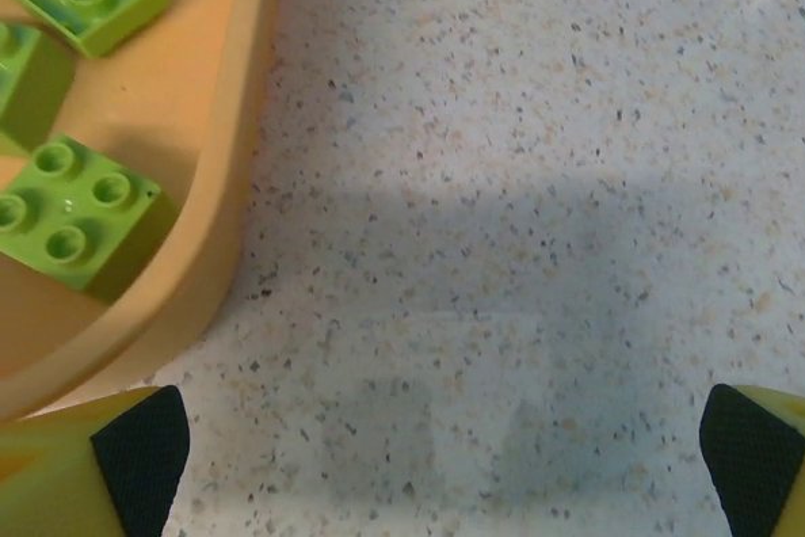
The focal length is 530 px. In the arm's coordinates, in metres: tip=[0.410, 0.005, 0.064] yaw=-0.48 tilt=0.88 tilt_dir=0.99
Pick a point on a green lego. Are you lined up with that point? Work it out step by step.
Green lego: pixel (86, 221)
Going straight down, the gripper lands at: (418, 426)
Error right in the picture: about -0.083 m
Error up in the picture: about 0.045 m
Picture right, in the arm's axes = (cos(yaw), sin(yaw)) = (cos(-0.48), sin(-0.48)) = (0.887, -0.462)
Picture up, in the arm's axes = (-sin(yaw), cos(yaw)) = (0.462, 0.887)
Move = error right * picture right + error up * picture up = -0.083 * (0.887, -0.462) + 0.045 * (0.462, 0.887) = (-0.053, 0.078) m
Goal = tip + move = (0.410, 0.005) + (-0.053, 0.078) = (0.357, 0.083) m
Distance to move = sqrt((-0.053)^2 + 0.078^2) = 0.094 m
Lined up (within 0.02 m)? 0.094 >= 0.02, so no
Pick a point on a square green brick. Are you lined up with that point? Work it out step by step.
Square green brick: pixel (37, 69)
Going straight down, the gripper lands at: (418, 426)
Error right in the picture: about -0.109 m
Error up in the picture: about 0.090 m
Picture right, in the arm's axes = (cos(yaw), sin(yaw)) = (cos(-0.48), sin(-0.48)) = (0.887, -0.462)
Picture up, in the arm's axes = (-sin(yaw), cos(yaw)) = (0.462, 0.887)
Move = error right * picture right + error up * picture up = -0.109 * (0.887, -0.462) + 0.090 * (0.462, 0.887) = (-0.055, 0.130) m
Goal = tip + move = (0.410, 0.005) + (-0.055, 0.130) = (0.355, 0.135) m
Distance to move = sqrt((-0.055)^2 + 0.130^2) = 0.141 m
Lined up (within 0.02 m)? 0.141 >= 0.02, so no
